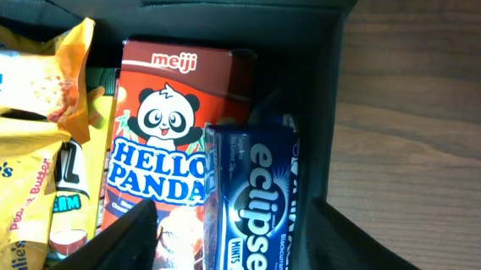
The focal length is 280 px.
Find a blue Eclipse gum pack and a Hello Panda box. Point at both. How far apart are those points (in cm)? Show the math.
Blue Eclipse gum pack: pixel (250, 208), depth ≈ 11.6 cm
Hello Panda box: pixel (184, 93), depth ≈ 13.5 cm
Offset across the image ≈ 5.9 cm
Depth offset = 13.5 - 11.6 = 1.9 cm
Straight-line distance = sqrt(offset across the image^2 + depth offset^2) = sqrt(5.9^2 + 1.9^2) = 6.2 cm
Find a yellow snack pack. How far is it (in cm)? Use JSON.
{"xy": [8, 146], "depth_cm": 13.8}
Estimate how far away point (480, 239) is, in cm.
16.2
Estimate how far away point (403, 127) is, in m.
0.17
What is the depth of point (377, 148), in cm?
16.9
